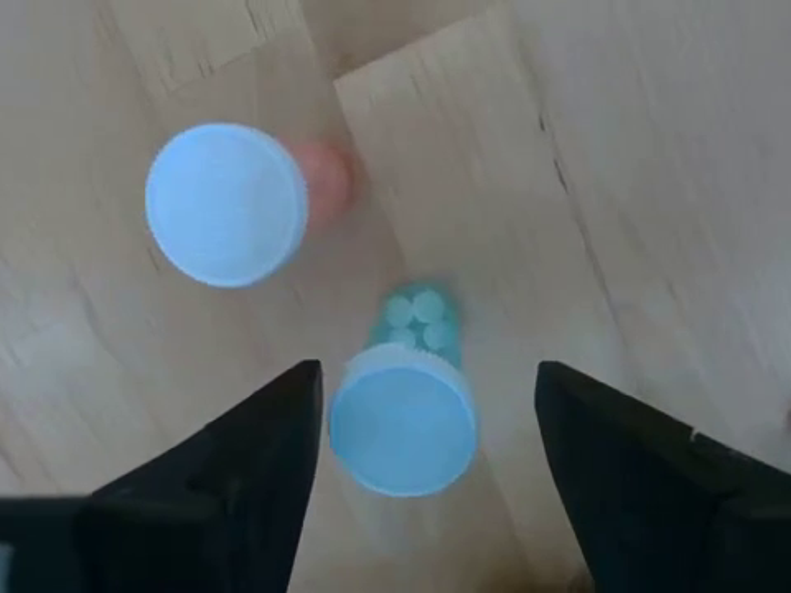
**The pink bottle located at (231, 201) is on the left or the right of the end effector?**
left

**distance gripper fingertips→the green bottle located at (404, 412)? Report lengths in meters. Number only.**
0.021

